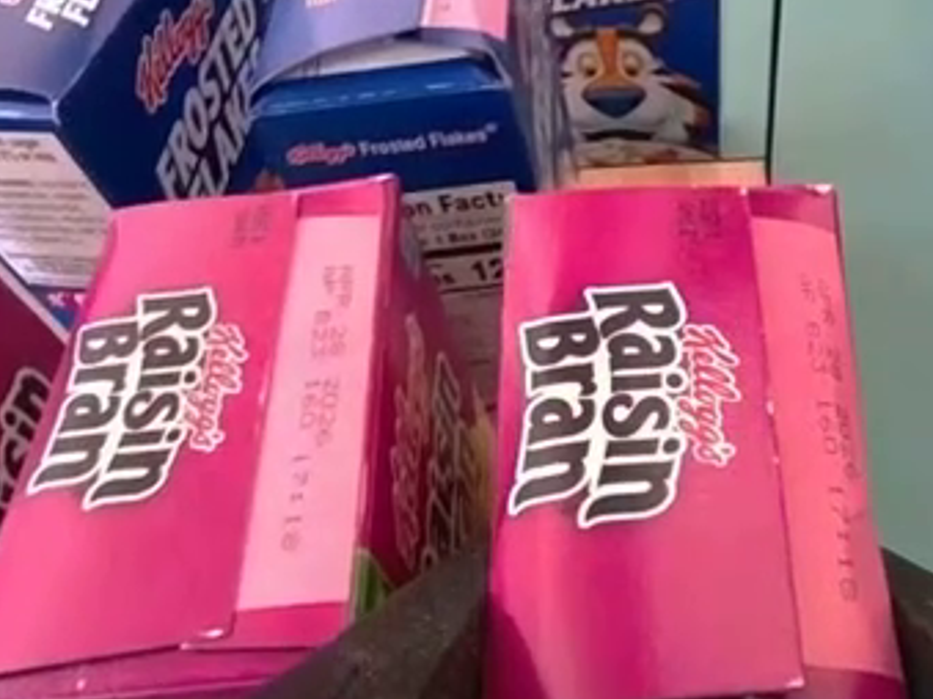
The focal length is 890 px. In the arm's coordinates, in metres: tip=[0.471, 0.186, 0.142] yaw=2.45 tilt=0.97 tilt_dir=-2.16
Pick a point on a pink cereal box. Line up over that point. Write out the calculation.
Pink cereal box: at (678, 502)
Where the gripper would land: (671, 570)
Gap right in the image: about 0.003 m
Gap up in the image: about -0.008 m, ignoring height (the point only appears above the landing spot because of the viewpoint)
Image right, in the arm's axes = (cos(yaw), sin(yaw)) = (cos(2.45), sin(2.45)) = (-0.770, 0.638)
Image up, in the arm's axes = (-sin(yaw), cos(yaw)) = (-0.638, -0.770)
Move = gap right * image right + gap up * image up = 0.003 * (-0.770, 0.638) + (-0.008) * (-0.638, -0.770) = (0.003, 0.008) m
Goal = tip + move = (0.471, 0.186) + (0.003, 0.008) = (0.474, 0.194) m
Distance to move = sqrt(0.003^2 + 0.008^2) = 0.009 m
Lined up already (within 0.02 m)? 0.009 < 0.02, so yes
